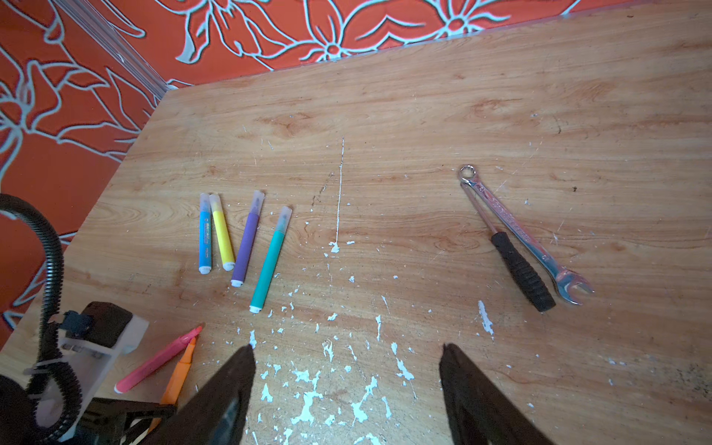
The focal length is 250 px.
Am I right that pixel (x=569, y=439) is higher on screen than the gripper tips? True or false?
False
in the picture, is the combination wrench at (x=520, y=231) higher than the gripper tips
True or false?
True
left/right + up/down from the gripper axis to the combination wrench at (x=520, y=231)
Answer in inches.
7.1 in right, 1.6 in down
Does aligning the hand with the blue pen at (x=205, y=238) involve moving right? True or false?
False
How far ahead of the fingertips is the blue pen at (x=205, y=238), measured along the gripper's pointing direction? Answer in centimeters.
25.9 cm
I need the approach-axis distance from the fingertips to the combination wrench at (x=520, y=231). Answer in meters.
0.159 m
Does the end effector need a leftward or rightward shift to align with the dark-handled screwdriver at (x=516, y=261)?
Right
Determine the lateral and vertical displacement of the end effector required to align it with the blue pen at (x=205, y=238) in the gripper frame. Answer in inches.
8.2 in left, 4.3 in down
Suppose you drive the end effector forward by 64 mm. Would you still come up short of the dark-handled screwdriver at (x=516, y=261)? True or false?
True
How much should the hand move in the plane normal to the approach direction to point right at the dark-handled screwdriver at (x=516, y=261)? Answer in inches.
6.4 in right, 2.1 in down
